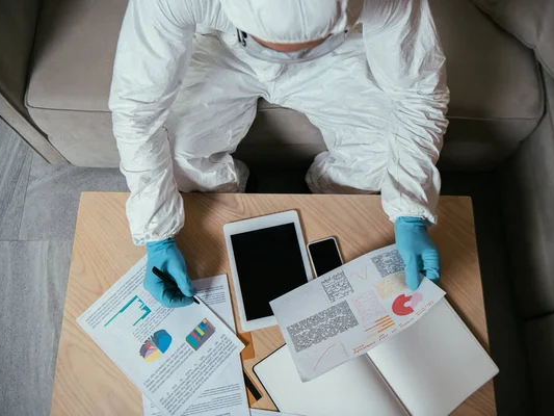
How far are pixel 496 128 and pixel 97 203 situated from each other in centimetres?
93

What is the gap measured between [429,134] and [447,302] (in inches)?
12.6

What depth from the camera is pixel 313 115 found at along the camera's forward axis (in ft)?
3.17

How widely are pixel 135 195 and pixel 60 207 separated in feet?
1.99

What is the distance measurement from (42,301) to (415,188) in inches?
40.5

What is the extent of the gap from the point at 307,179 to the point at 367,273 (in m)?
0.43

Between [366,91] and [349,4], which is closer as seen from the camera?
[349,4]

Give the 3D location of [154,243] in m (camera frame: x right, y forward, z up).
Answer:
(-0.23, 0.78, -0.07)

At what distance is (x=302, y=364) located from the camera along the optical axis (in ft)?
2.32

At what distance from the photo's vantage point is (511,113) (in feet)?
3.24

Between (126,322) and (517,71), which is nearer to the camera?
(126,322)

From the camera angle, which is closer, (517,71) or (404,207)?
(404,207)

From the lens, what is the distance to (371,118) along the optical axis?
3.00 feet

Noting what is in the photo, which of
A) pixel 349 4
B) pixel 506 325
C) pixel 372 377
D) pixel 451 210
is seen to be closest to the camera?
pixel 349 4

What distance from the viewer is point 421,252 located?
30.7 inches

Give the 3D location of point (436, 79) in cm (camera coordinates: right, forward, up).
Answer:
(30, 78, 24)

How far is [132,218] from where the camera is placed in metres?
0.78

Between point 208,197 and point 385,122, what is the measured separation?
0.41 m

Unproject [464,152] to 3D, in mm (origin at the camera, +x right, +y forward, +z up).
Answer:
(513, 1142, 152)

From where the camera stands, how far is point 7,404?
109 centimetres

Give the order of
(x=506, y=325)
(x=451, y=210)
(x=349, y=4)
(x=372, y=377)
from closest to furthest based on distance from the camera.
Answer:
(x=349, y=4), (x=372, y=377), (x=451, y=210), (x=506, y=325)

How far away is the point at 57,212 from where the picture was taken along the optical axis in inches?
48.8

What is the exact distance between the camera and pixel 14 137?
4.33 feet
